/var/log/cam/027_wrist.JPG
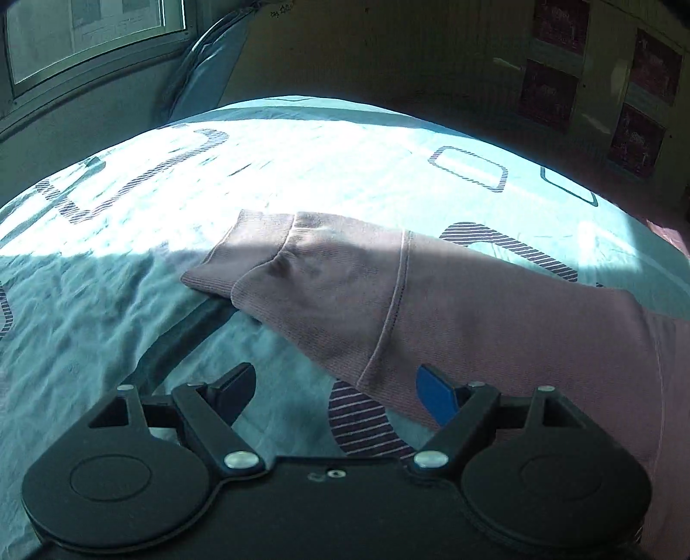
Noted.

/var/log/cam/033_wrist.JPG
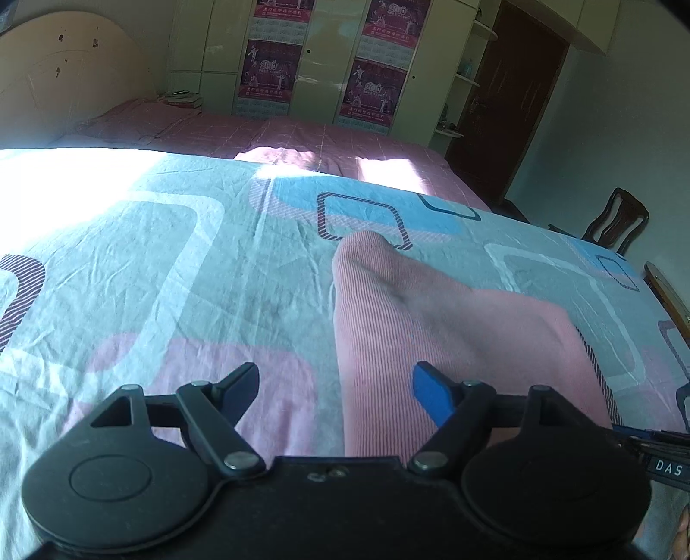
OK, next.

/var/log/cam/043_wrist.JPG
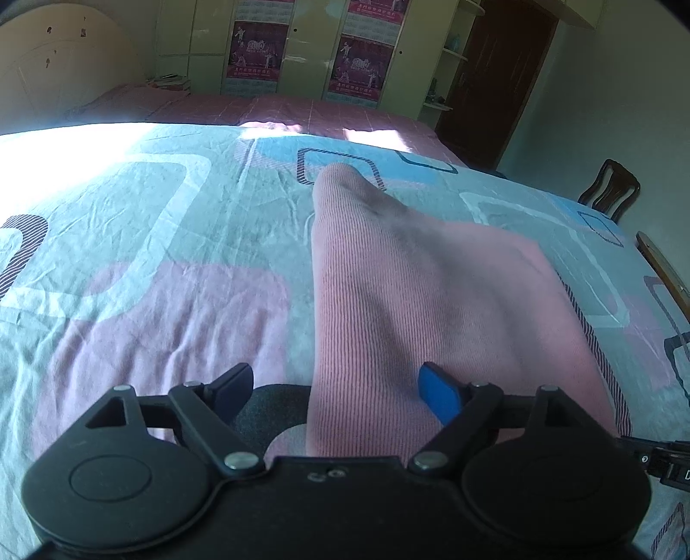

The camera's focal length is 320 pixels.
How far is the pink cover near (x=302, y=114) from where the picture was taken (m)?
About 1.295 m
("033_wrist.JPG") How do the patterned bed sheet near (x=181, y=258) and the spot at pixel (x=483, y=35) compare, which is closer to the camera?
The patterned bed sheet near (x=181, y=258)
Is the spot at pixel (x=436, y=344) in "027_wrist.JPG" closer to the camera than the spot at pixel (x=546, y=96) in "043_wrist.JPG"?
Yes
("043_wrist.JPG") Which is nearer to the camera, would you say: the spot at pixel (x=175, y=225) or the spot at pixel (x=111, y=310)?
The spot at pixel (x=111, y=310)
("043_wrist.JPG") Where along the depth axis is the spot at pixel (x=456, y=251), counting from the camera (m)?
About 0.251 m
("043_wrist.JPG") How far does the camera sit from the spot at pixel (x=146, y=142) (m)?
About 0.349 m
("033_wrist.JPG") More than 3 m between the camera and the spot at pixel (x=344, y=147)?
No
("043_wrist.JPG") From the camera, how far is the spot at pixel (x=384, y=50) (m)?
About 1.796 m
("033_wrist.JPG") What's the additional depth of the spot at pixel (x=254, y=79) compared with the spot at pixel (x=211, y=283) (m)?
About 1.609 m
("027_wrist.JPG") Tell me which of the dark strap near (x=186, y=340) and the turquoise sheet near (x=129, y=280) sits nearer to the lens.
The dark strap
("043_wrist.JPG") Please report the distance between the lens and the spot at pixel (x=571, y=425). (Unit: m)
About 0.069 m
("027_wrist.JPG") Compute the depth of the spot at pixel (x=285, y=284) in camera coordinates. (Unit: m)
About 0.219 m
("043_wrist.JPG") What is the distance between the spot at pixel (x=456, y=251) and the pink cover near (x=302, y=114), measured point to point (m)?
About 1.324 m
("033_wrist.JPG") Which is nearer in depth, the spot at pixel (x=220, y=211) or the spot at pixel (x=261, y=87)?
The spot at pixel (x=220, y=211)
